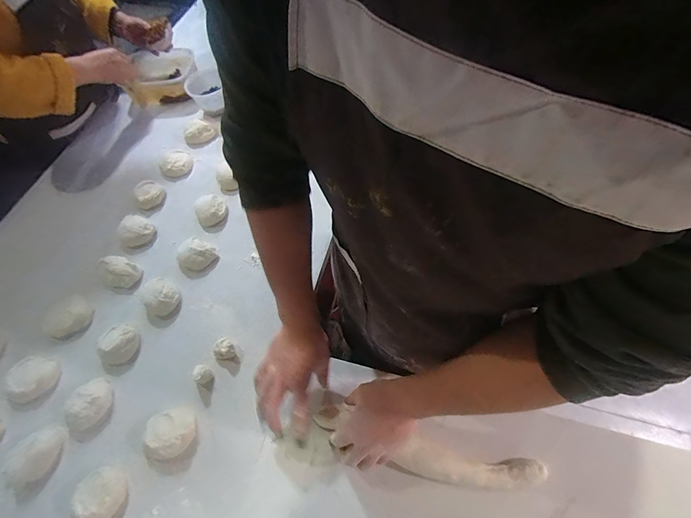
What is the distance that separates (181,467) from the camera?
0.528 m

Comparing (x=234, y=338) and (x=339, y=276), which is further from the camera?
(x=234, y=338)

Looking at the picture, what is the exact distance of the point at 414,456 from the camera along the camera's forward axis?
0.501 meters

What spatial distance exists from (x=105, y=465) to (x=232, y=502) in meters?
0.219

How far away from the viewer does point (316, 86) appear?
22.0 cm

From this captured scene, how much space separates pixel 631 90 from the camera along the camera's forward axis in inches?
4.82

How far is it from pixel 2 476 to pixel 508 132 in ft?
2.697

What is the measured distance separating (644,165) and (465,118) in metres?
0.073

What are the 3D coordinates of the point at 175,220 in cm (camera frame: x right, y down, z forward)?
(-38.8, -8.8, 76.1)

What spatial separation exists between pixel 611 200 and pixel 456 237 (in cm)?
8.1

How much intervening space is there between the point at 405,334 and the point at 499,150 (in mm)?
280

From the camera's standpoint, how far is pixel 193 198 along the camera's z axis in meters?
0.797

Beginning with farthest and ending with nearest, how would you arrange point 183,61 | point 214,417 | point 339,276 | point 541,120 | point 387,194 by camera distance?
point 183,61
point 214,417
point 339,276
point 387,194
point 541,120

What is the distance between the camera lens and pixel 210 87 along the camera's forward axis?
36.16 inches

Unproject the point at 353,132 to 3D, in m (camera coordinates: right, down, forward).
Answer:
(0.005, -0.083, 0.219)

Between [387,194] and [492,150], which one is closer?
[492,150]

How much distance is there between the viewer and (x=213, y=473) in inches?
20.45

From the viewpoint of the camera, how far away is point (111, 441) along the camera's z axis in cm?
55.2

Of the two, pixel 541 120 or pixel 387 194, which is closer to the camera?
pixel 541 120

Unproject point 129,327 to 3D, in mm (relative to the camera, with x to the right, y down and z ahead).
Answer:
(-401, 128, 620)

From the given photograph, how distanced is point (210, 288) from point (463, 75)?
632mm

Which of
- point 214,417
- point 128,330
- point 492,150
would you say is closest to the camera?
point 492,150

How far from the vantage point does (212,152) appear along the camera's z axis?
87.4 cm
